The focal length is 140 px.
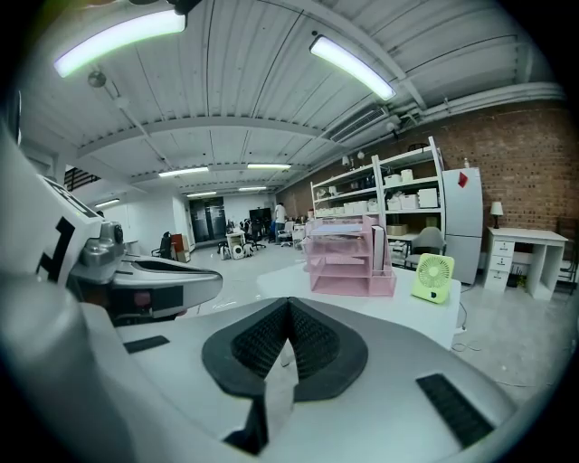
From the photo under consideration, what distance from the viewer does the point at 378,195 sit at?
205.3 cm

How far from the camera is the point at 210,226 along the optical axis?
5235mm

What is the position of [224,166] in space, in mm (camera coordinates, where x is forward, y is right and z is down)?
(3604, -1842, -1889)

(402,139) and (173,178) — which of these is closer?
(402,139)

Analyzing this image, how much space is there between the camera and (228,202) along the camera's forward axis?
506.1 cm

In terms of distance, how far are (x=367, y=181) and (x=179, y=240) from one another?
573.9 cm

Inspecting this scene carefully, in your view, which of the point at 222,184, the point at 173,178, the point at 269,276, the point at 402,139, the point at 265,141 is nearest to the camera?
the point at 269,276

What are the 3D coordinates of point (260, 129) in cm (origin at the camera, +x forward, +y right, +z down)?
(210.1, -49.0, -181.8)

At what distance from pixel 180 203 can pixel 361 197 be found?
20.399ft

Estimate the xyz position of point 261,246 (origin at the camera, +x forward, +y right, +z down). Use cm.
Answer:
(523.9, -99.4, 60.5)

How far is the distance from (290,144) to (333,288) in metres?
3.532

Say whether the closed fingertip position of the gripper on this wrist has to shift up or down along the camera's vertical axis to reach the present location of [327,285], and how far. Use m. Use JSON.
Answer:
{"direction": "down", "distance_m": 0.184}

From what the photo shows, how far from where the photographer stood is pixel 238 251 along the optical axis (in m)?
3.996

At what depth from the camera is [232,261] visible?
12.152 ft

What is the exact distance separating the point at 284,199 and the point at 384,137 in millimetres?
4250

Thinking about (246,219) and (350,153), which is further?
(246,219)

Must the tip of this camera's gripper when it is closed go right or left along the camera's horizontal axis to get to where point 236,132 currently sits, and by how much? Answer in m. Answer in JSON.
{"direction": "left", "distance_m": 1.004}

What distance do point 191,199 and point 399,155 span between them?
6.662m

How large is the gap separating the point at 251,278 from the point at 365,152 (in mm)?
3730

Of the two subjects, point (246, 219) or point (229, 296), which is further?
point (246, 219)

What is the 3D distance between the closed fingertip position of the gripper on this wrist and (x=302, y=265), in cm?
77.5

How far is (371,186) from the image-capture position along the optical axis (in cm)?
219.7

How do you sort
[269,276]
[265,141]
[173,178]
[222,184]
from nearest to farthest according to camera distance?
[269,276]
[265,141]
[173,178]
[222,184]

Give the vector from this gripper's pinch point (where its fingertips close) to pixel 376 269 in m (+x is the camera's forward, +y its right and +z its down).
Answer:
(0.432, 0.408, 0.119)

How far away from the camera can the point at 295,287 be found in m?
0.592

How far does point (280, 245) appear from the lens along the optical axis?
5103mm

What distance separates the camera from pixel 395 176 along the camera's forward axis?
69.11 inches
